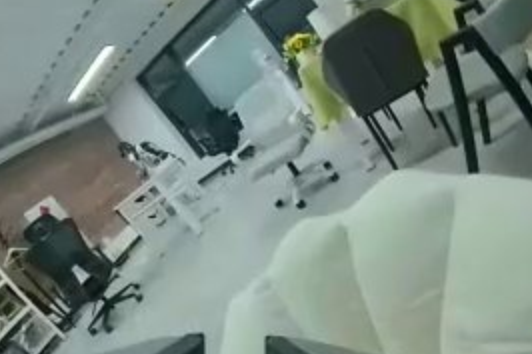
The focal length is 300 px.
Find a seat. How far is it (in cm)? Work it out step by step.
Pixel: (279, 131)
Edge pixels: (249, 88), (303, 193)
Apparent size = √((303 - 249)² + (193 - 88)²) = 118 px
Actual size ≈ 88.5 cm
Distance = focal length · actual size / apparent size = 300 · 88.5 / 118 = 225.0 cm
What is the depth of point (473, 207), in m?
0.375
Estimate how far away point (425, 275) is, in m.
0.444
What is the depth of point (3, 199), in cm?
385.4
